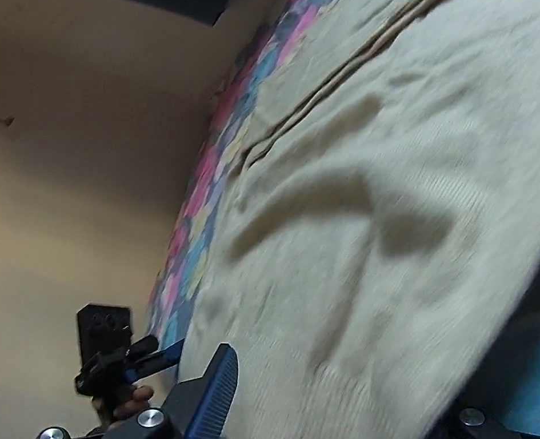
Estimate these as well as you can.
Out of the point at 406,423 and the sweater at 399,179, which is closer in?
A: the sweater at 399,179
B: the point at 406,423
B

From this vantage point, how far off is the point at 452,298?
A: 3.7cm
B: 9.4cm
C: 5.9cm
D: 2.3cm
B

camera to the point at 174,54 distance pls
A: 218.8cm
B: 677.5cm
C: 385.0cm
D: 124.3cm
D

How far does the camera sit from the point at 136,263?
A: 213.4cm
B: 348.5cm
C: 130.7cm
C

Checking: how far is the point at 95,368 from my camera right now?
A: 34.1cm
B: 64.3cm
A

